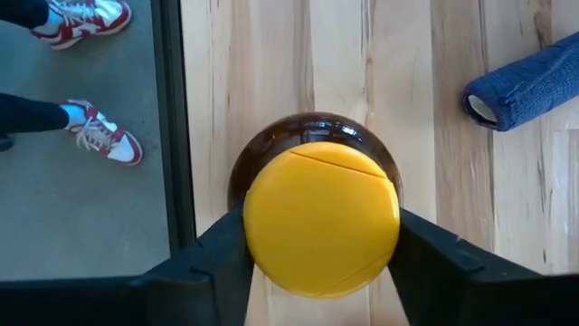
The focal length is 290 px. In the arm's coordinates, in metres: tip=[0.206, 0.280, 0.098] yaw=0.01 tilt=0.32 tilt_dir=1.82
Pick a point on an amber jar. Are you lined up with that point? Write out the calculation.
Amber jar: pixel (316, 213)
Spot straight below the gripper: (321, 215)
Error right in the picture: about -0.002 m
Error up in the picture: about 0.006 m
Picture right, in the arm's axes = (cos(yaw), sin(yaw)) = (cos(0.01), sin(0.01)) = (1.000, 0.010)
Picture up, in the arm's axes = (-sin(yaw), cos(yaw)) = (-0.010, 1.000)
Move = error right * picture right + error up * picture up = -0.002 * (1.000, 0.010) + 0.006 * (-0.010, 1.000) = (-0.002, 0.006) m
Target = tip + move = (0.206, 0.280) + (-0.002, 0.006) = (0.204, 0.286) m
Distance to move = sqrt((-0.002)^2 + 0.006^2) = 0.006 m
Lined up (within 0.02 m)? 0.006 < 0.02, so yes
